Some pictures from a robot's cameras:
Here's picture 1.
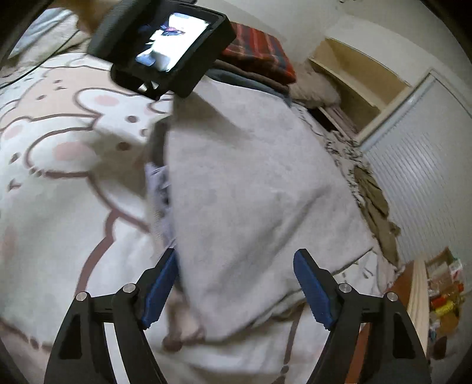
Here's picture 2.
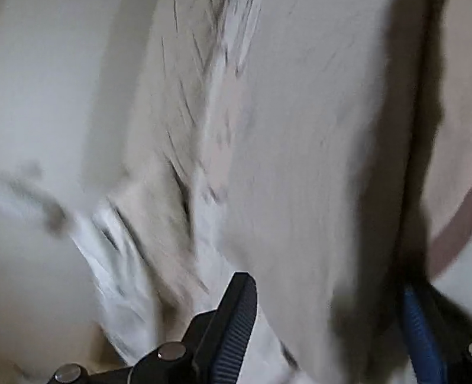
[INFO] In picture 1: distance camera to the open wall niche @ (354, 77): 1.00 metres
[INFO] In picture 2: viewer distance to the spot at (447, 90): 0.09 metres
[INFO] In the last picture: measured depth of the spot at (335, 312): 0.11 metres
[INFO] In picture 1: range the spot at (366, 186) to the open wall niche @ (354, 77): 1.07 metres
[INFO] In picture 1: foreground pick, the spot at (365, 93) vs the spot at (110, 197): the spot at (110, 197)
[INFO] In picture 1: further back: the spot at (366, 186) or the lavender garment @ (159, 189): the spot at (366, 186)
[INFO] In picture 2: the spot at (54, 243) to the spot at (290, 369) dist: 1.40 metres
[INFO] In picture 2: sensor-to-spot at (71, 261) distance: 1.37 metres
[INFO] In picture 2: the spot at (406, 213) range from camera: 0.10 metres
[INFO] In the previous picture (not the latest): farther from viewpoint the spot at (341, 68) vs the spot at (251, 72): the spot at (341, 68)
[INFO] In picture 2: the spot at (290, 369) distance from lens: 0.20 metres
